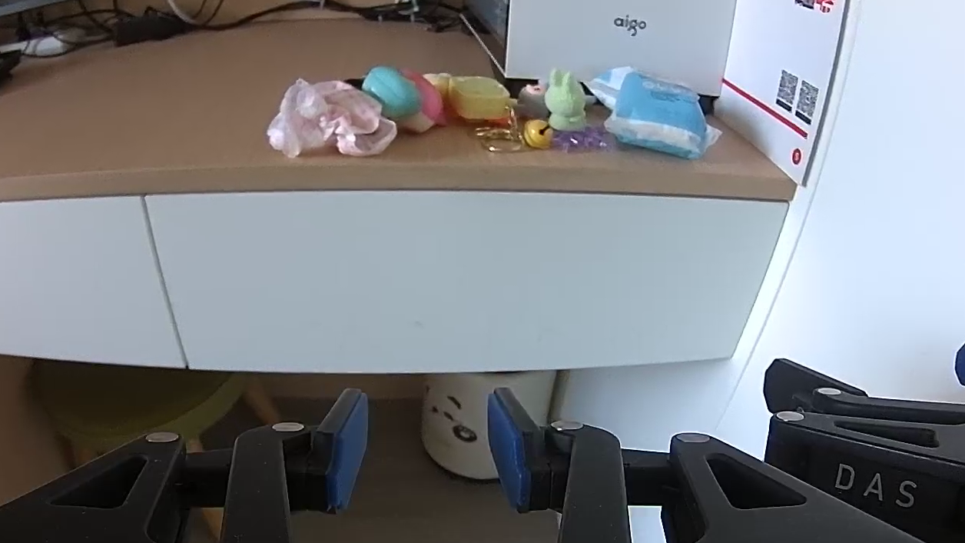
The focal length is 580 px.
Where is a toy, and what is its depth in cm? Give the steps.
Location: (566, 99)
Endpoints: (565, 71), (565, 129)
Apparent size = 129 − 71 = 58 px
Actual size ≈ 3.8 cm
Depth = focal length × actual size / apparent size = 580 × 3.8 / 58 = 38.0 cm
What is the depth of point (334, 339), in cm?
40.0
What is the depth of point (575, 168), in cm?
34.0
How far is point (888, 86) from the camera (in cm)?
25.5
